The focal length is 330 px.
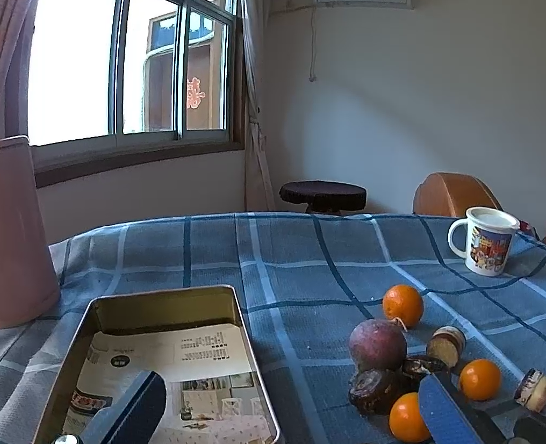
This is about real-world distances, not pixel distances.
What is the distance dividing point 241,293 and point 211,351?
4.83 inches

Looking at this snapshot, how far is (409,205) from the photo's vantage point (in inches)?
99.35

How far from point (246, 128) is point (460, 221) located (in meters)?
2.246

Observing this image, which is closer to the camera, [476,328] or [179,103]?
[476,328]

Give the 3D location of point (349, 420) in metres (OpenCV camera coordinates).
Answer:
(0.055, 0.143, 0.204)

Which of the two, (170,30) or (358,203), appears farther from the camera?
(358,203)

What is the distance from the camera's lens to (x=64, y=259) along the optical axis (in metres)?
0.455

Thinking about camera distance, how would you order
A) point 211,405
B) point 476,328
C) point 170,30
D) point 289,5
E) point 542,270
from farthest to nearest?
point 289,5 → point 170,30 → point 542,270 → point 476,328 → point 211,405

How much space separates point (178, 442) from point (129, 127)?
1697 millimetres

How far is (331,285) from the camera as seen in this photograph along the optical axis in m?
0.426

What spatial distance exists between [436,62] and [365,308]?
2.549m

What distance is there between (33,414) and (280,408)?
0.210 meters

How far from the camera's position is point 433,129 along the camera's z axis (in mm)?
2310

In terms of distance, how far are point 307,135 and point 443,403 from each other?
2740mm

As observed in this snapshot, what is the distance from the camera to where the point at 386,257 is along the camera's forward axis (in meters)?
0.510

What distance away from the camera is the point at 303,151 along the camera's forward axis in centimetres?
274.4

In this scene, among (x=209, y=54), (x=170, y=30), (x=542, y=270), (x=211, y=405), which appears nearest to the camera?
(x=211, y=405)

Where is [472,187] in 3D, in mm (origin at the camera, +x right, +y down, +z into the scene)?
(955, -207, 1398)

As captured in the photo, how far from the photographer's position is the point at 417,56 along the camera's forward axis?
220.9 cm

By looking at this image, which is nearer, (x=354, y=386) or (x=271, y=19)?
(x=354, y=386)

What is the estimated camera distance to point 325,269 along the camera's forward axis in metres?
0.463

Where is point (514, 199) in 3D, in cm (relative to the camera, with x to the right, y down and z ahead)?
(192.8, -27.7, 215.7)

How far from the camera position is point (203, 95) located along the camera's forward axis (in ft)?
7.399
